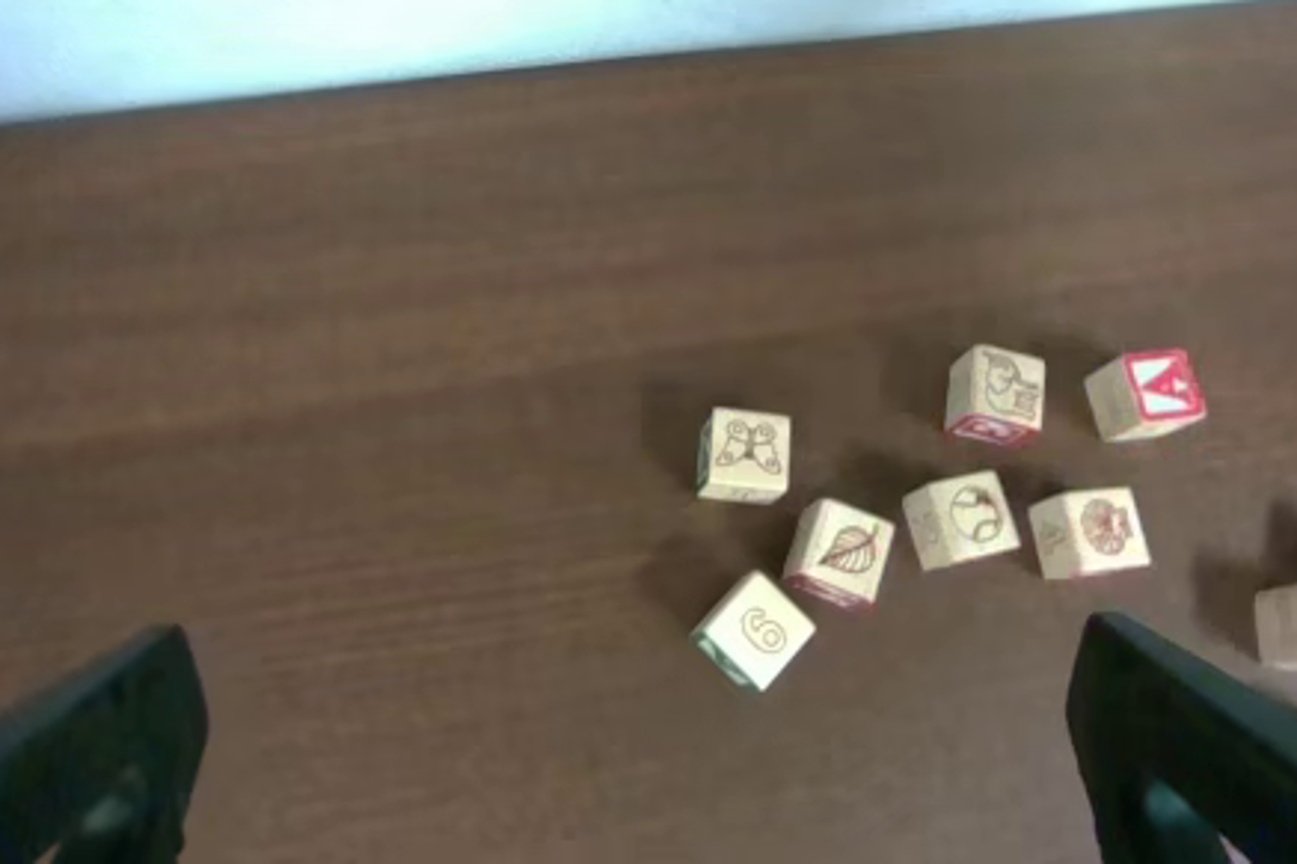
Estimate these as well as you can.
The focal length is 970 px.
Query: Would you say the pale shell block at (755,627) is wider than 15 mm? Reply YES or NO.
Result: YES
